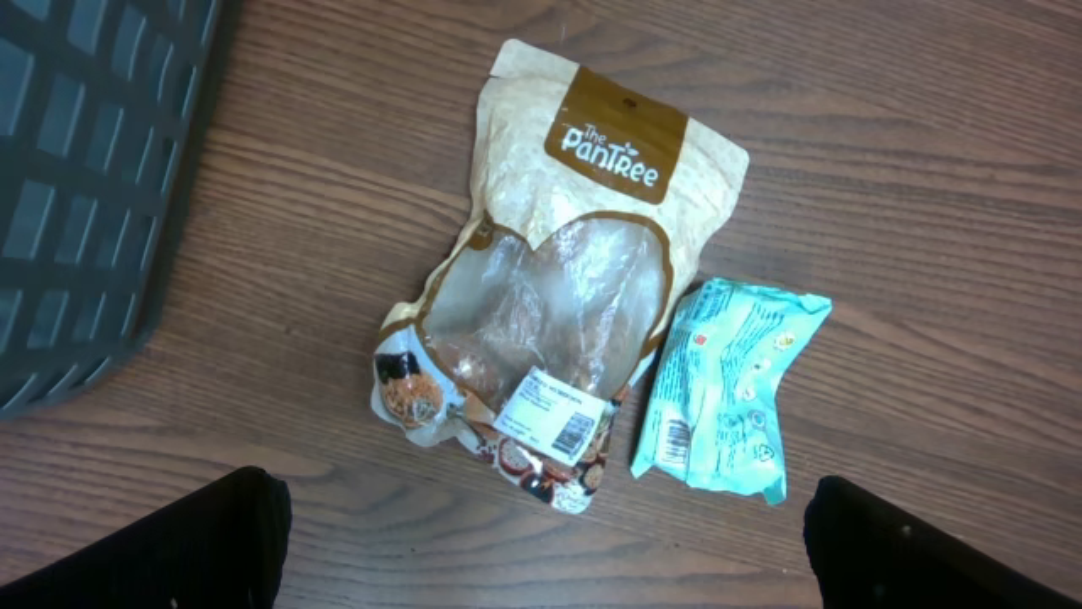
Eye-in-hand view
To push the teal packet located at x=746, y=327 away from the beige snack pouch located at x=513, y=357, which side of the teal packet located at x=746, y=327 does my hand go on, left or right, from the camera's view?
Left
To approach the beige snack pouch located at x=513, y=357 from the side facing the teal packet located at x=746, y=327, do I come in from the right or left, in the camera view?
Right
